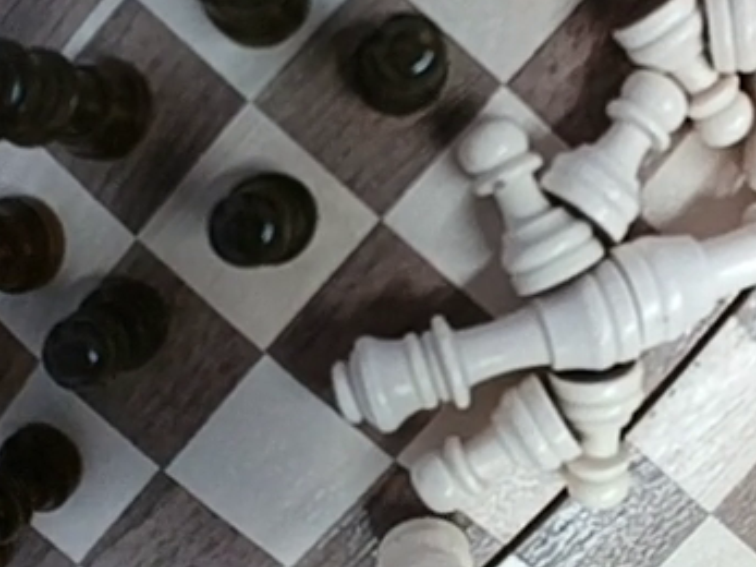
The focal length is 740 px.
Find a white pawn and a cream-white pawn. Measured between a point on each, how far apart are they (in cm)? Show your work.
White pawn: pixel (550, 249), depth ≈ 11.0 cm
Cream-white pawn: pixel (526, 435), depth ≈ 11.3 cm
Gap across the image ≈ 3.0 cm
Depth gap = 11.3 − 11.0 = 0.3 cm
Straight-line distance = √(gap across the image² + depth gap²) = √(3.0² + 0.3²) = 3.0 cm
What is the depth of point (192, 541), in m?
0.126
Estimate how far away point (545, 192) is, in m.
0.114
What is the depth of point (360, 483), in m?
0.127
